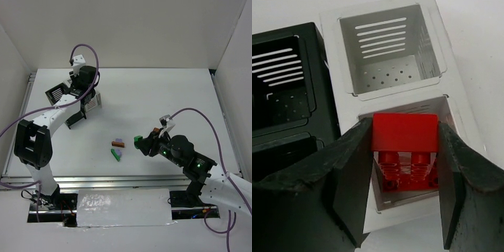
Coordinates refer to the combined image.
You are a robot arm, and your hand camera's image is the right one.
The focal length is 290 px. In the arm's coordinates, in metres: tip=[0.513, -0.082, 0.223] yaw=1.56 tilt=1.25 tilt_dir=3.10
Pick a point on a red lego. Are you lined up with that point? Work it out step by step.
Red lego: at (404, 130)
Going straight down, the gripper lands at: (404, 128)
Offset right in the image: about 0.000 m
Offset up in the image: about -0.003 m
Image right, in the arm's axes = (cos(yaw), sin(yaw)) = (cos(1.56), sin(1.56)) = (0.011, 1.000)
Image up, in the arm's axes = (-sin(yaw), cos(yaw)) = (-1.000, 0.011)
Move = offset right * image right + offset up * image up = 0.000 * (0.011, 1.000) + (-0.003) * (-1.000, 0.011) = (0.003, 0.000) m
Target = tip + move = (0.513, -0.082) + (0.003, 0.000) = (0.516, -0.082) m
Length of the move = sqrt(0.003^2 + 0.000^2) = 0.003 m
Lined up (within 0.02 m)? 0.003 < 0.02, so yes
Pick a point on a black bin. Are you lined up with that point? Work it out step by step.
Black bin: at (323, 86)
Going straight down, the gripper lands at: (404, 128)
Offset right in the image: about -0.065 m
Offset up in the image: about 0.053 m
Image right, in the arm's axes = (cos(yaw), sin(yaw)) = (cos(1.56), sin(1.56)) = (0.011, 1.000)
Image up, in the arm's axes = (-sin(yaw), cos(yaw)) = (-1.000, 0.011)
Move = offset right * image right + offset up * image up = -0.065 * (0.011, 1.000) + 0.053 * (-1.000, 0.011) = (-0.054, -0.064) m
Target = tip + move = (0.513, -0.082) + (-0.054, -0.064) = (0.459, -0.146) m
Length of the move = sqrt((-0.054)^2 + (-0.064)^2) = 0.084 m
Lined up (within 0.02 m)? 0.084 >= 0.02, so no
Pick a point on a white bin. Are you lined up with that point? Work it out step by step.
White bin: at (427, 3)
Going straight down, the gripper lands at: (404, 128)
Offset right in the image: about 0.022 m
Offset up in the image: about 0.138 m
Image right, in the arm's axes = (cos(yaw), sin(yaw)) = (cos(1.56), sin(1.56)) = (0.011, 1.000)
Image up, in the arm's axes = (-sin(yaw), cos(yaw)) = (-1.000, 0.011)
Move = offset right * image right + offset up * image up = 0.022 * (0.011, 1.000) + 0.138 * (-1.000, 0.011) = (-0.138, 0.024) m
Target = tip + move = (0.513, -0.082) + (-0.138, 0.024) = (0.375, -0.058) m
Length of the move = sqrt((-0.138)^2 + 0.024^2) = 0.140 m
Lined up (within 0.02 m)? 0.140 >= 0.02, so no
